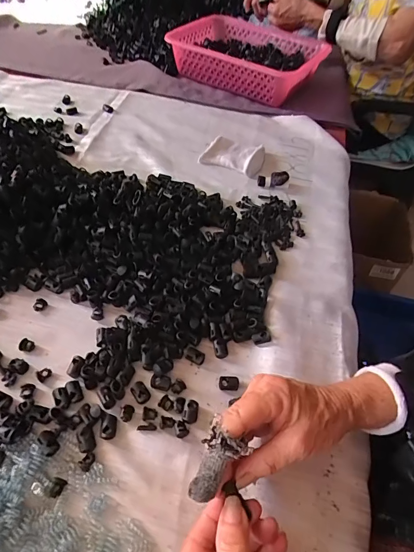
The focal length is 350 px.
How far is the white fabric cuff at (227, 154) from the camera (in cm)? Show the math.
Edge pixels: (206, 147), (263, 164)
Real size: about 9.3 cm
Apparent size = sqrt((263 - 206)^2 + (164 - 147)^2) = 59 px
Distance from the camera = focal length * real size / apparent size = 350 * 9.3 / 59 = 55.2 cm
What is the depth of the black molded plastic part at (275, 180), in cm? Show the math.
Edge pixels: (257, 183), (289, 176)
Real size: about 4.8 cm
Apparent size = sqrt((289 - 257)^2 + (183 - 176)^2) = 33 px
Distance from the camera = focal length * real size / apparent size = 350 * 4.8 / 33 = 50.9 cm
